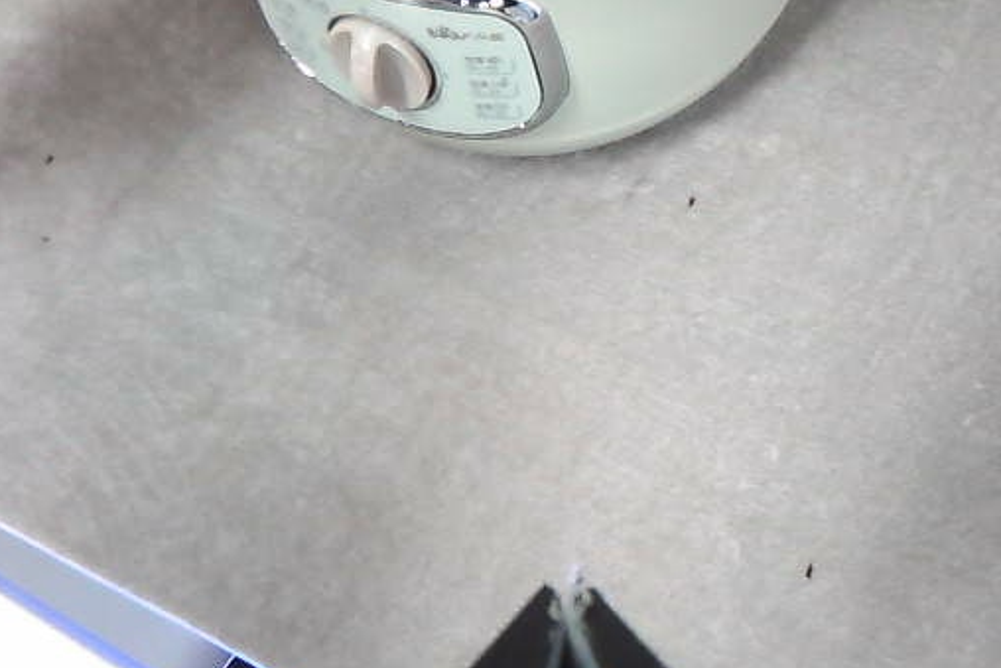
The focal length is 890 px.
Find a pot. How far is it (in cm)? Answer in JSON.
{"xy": [619, 46], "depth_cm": 31.9}
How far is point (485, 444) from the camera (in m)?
0.368
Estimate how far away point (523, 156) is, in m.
0.399
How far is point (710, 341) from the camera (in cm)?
37.1
